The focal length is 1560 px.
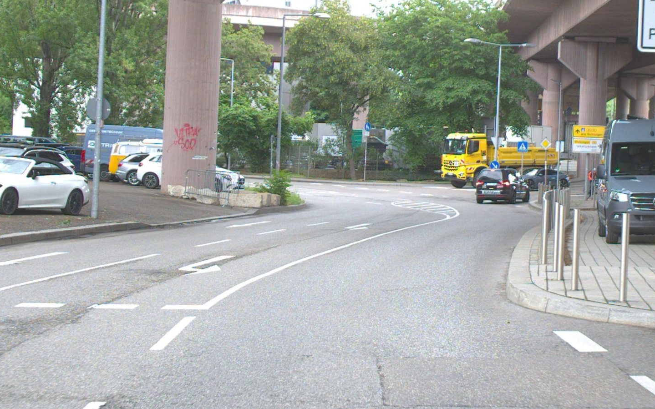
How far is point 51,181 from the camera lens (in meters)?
38.7

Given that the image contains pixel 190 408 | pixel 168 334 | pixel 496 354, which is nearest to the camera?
pixel 190 408

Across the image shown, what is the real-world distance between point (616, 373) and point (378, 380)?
1.89 m

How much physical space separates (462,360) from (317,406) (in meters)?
2.94

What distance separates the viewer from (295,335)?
14636 millimetres

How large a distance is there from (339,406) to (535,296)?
7.73 m

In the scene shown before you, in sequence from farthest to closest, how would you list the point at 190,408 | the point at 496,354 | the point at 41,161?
the point at 41,161 → the point at 496,354 → the point at 190,408

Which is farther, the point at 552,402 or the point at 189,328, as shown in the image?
the point at 189,328

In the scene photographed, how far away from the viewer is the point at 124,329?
14.9 metres

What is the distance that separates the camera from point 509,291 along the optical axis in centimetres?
1967

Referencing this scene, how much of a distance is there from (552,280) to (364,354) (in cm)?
671

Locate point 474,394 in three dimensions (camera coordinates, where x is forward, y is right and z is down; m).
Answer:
(10.72, 1.01, 1.29)

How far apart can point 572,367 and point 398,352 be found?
1581 mm

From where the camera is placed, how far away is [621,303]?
16324 millimetres

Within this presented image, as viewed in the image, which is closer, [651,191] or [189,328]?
[189,328]

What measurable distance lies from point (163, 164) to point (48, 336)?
49.6m

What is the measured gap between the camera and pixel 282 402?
1027 centimetres

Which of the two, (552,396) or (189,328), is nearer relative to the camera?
(552,396)

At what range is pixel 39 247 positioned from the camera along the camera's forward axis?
2910 cm

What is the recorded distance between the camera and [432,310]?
1717 cm

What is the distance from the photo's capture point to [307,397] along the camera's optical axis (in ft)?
34.1

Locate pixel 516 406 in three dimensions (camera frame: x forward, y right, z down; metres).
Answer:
(10.13, 1.23, 1.30)

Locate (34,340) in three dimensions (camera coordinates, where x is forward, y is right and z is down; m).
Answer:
(13.96, -2.61, 1.20)
